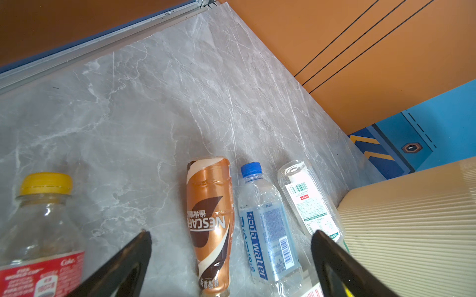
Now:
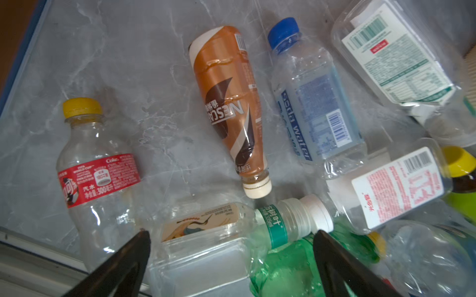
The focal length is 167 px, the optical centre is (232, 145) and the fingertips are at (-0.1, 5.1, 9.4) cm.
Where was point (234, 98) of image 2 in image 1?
[220, 213]
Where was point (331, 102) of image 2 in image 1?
[282, 230]
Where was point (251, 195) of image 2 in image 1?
out of view
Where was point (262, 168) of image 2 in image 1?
[227, 286]
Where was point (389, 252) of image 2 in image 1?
out of view
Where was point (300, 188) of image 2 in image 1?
out of view
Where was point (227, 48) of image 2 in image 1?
[223, 174]
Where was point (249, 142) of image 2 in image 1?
[222, 256]
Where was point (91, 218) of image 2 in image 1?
out of view
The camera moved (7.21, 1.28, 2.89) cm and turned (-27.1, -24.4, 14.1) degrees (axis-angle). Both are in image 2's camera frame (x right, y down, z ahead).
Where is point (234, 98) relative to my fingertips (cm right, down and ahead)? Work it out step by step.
Same point in image 1: (220, 213)
Lens distortion: small
Corrected for the turn = (220, 213) rotated by (27.1, 24.4, -14.1) degrees = (300, 124)
Disparity in x = 300 - 234 = 66 px
Pixels from centre = 300 - 232 = 68 px
Depth = (focal length · move right - pixels from centre · move ahead) / disparity = (167 · 7.21 - 68 · 2.89) / 66 = (1204.07 - 196.52) / 66 = 1007.55 / 66 = 15.3 cm
Right of the camera ≈ 0.2 cm
Down from the camera ≈ -4.1 cm
Offset = (right, down, depth) - fingertips = (0.2, -4.1, 15.3) - (-0.1, 5.1, 9.4) = (0.3, -9.2, 5.9) cm
Between the fingers? no
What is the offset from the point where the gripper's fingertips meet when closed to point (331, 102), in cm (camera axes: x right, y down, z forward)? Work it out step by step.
Same point in image 1: (282, 230)
Lens distortion: small
Corrected for the turn = (282, 230) rotated by (27.1, 24.4, -14.1) degrees = (380, 128)
Disparity in x = 380 - 331 = 49 px
Pixels from centre = 380 - 232 = 148 px
Depth = (focal length · move right - pixels from centre · move ahead) / disparity = (167 · 7.21 - 148 · 2.89) / 49 = (1204.07 - 427.72) / 49 = 776.35 / 49 = 15.8 cm
Right of the camera ≈ 9.5 cm
Down from the camera ≈ -3.9 cm
Offset = (right, down, depth) - fingertips = (9.5, -3.9, 15.8) - (-0.1, 5.1, 9.4) = (9.6, -9.0, 6.4) cm
Between the fingers? no
